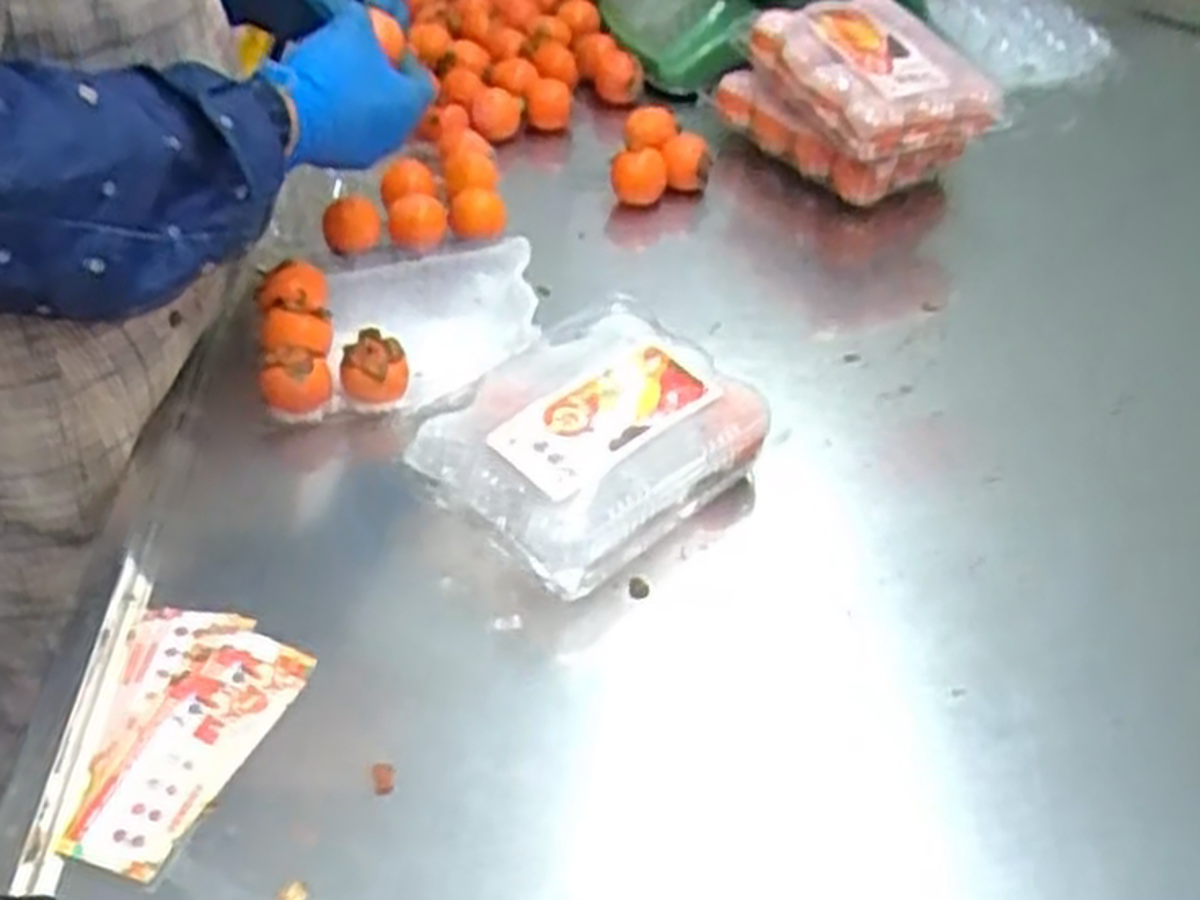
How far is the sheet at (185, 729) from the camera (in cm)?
59.3
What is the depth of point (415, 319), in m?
0.775
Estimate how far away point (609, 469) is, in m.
0.679
